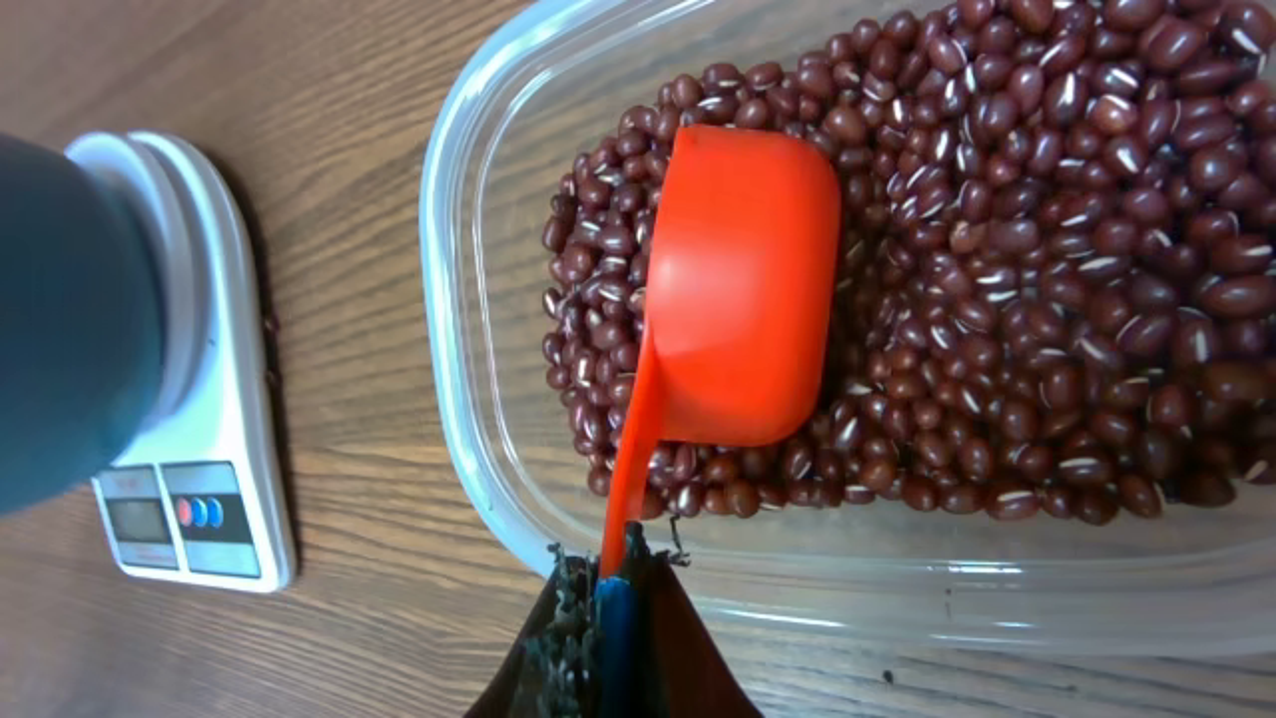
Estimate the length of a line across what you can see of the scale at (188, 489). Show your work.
True size ≈ 21.4 cm
Edge pixels: (138, 132), (204, 584)
Size in the image = √((204 - 138)² + (584 - 132)²) = 457 px
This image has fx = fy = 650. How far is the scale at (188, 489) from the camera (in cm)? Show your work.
Distance = focal length × true size / size in the image = 650 × 21.4 / 457 = 30.4 cm
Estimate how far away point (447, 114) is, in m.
0.131
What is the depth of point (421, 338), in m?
0.248
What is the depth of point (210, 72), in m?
0.315
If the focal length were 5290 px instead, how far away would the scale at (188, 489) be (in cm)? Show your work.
Distance = focal length × true size / size in the image = 5290 × 21.4 / 457 = 247.7 cm
